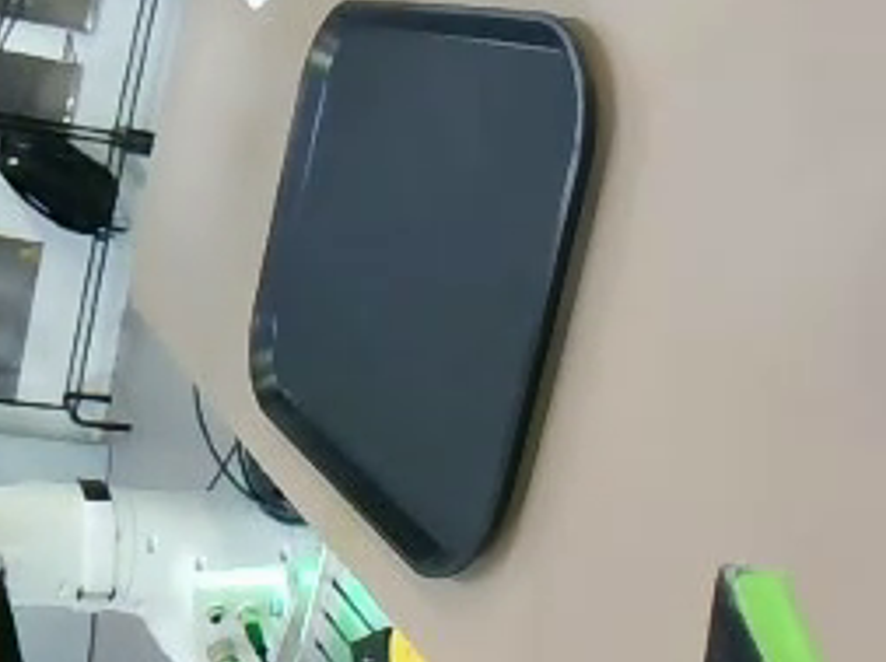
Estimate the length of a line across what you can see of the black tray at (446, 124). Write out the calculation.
True span ≈ 26.4 cm
Edges: (364, 514), (470, 10)
Span in pixels = √((470 - 364)² + (514 - 10)²) = 515 px
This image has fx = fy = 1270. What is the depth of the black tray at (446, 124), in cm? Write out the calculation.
Depth = focal length × true span / span in pixels = 1270 × 26.4 / 515 = 65.1 cm
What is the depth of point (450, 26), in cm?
64.9
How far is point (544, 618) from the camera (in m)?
0.51
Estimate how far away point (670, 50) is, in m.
0.48
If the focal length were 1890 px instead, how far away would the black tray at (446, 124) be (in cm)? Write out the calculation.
Depth = focal length × true span / span in pixels = 1890 × 26.4 / 515 = 96.9 cm
